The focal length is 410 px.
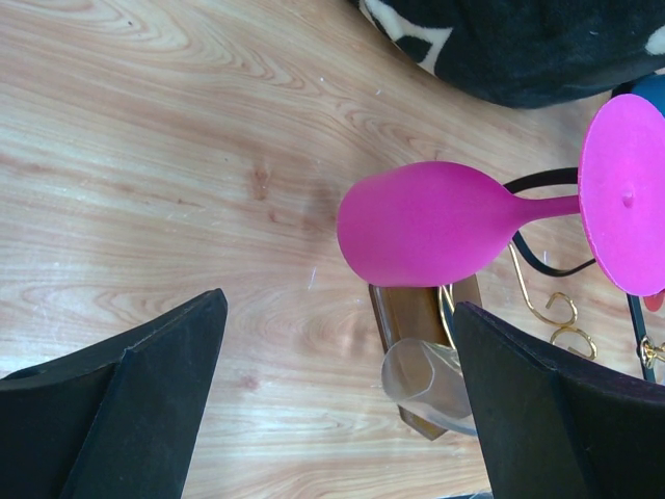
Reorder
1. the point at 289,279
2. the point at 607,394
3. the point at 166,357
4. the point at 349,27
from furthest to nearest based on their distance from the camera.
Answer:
the point at 349,27, the point at 289,279, the point at 166,357, the point at 607,394

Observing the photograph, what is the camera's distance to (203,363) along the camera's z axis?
0.127 metres

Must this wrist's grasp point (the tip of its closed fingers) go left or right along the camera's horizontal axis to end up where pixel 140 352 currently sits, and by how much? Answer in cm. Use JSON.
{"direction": "left", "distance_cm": 4.3}

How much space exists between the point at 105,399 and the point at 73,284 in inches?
9.74

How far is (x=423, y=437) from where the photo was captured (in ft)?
1.420

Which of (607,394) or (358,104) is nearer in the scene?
(607,394)

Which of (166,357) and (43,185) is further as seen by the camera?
(43,185)

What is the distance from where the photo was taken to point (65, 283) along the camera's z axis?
0.908 feet

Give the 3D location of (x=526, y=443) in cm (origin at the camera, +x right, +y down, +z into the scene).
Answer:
(4.2, 4.2, 9.0)

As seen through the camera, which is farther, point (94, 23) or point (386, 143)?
point (386, 143)

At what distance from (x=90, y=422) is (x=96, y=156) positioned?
27.0cm

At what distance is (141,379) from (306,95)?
1.083 ft

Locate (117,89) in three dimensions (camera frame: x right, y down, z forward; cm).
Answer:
(-16.2, -11.9, 29.4)

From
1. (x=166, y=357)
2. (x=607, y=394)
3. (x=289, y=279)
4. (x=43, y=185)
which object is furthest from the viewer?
(x=289, y=279)

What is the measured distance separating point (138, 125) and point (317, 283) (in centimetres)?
19.3

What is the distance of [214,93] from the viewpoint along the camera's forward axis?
328 millimetres

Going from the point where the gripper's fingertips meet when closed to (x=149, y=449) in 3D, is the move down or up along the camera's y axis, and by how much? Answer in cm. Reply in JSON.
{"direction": "down", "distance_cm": 2.7}

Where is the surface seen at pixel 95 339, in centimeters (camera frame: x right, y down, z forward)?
(-17.3, 6.1, 28.5)

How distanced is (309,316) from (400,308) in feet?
0.311

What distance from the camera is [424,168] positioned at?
227 mm

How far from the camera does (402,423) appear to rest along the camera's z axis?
0.419 m

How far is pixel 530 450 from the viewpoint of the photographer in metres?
0.087

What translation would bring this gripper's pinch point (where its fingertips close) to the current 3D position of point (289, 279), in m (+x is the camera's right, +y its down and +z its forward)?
(-0.043, 0.004, 0.210)

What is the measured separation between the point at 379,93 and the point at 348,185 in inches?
4.12

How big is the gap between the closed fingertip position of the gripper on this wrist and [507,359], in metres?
0.066

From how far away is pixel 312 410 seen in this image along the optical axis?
369mm

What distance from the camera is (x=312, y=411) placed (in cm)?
36.9
